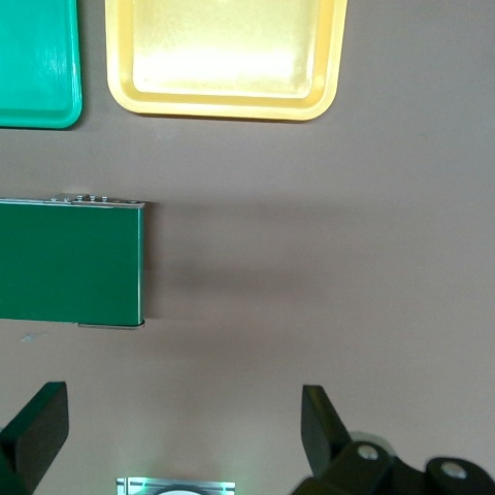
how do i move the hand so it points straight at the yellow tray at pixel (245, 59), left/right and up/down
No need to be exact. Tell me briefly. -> 5cm right and 25cm up, roughly.
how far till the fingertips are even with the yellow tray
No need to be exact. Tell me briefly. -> Roughly 34cm.
